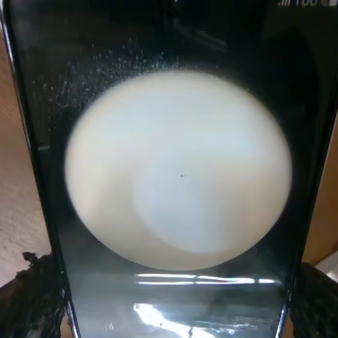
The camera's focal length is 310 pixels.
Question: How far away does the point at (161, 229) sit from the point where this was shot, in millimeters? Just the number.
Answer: 80

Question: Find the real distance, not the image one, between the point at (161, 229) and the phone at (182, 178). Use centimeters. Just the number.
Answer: 1.6

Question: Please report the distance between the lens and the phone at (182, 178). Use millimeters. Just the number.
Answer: 73

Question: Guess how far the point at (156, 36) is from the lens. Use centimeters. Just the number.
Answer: 6.3

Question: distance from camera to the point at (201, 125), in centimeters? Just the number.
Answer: 6.8

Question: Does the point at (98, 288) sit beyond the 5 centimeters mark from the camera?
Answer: yep

